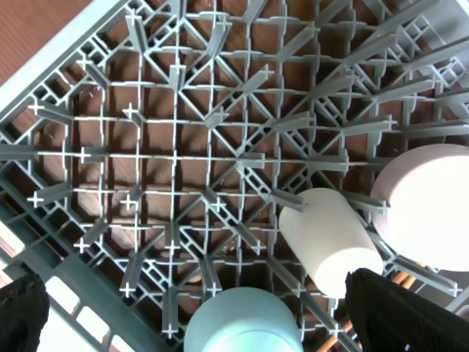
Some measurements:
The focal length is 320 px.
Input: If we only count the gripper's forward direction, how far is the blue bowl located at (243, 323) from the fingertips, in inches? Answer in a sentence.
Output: Along where the gripper points, the separation between its tips and the blue bowl located at (243, 323) is 4.8 inches.
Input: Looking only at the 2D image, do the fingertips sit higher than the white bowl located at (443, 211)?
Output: No.
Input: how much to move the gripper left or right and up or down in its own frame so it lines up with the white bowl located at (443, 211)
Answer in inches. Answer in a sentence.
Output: The alignment correction needed for the white bowl located at (443, 211) in the tool frame is 8.5 inches right and 2.9 inches down.
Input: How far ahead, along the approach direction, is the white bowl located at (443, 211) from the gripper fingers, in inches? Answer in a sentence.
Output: The approach depth from the fingertips to the white bowl located at (443, 211) is about 6.3 inches.
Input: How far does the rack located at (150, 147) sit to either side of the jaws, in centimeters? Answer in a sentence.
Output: Compared with the fingertips, the rack located at (150, 147) sits off to the side by 4.4 centimeters left.
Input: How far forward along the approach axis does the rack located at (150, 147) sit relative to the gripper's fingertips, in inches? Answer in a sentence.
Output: The approach-axis offset between the TCP and the rack located at (150, 147) is 10.0 inches.
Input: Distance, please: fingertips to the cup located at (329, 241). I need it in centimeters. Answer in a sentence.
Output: Measured at the fingertips, my distance to the cup located at (329, 241) is 20.9 centimeters.
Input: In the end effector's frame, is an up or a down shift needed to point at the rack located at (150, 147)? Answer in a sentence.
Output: For pointing at the rack located at (150, 147), the required vertical shift in the end effector's frame is down.
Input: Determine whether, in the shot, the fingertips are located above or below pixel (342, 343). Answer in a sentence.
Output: In the shot, the fingertips are above pixel (342, 343).
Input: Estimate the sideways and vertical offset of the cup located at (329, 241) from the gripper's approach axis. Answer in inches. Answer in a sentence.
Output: In the gripper's own frame, pointing the fingers straight at the cup located at (329, 241) calls for a shift of 4.6 inches right and 3.7 inches down.
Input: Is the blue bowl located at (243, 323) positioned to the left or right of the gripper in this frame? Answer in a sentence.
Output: With the gripper as reference, the blue bowl located at (243, 323) sits to the right.
